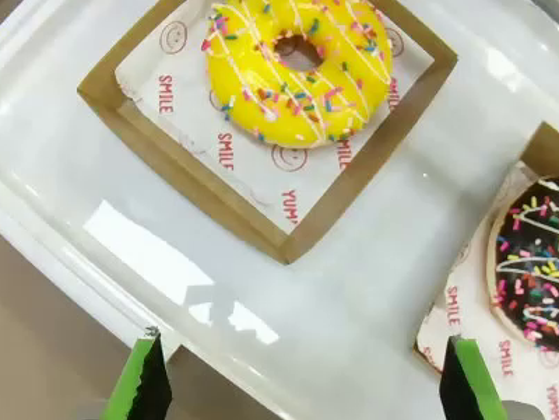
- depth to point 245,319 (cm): 23.9
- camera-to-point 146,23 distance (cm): 22.9
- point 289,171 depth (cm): 25.0
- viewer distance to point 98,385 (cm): 23.3
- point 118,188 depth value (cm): 24.2
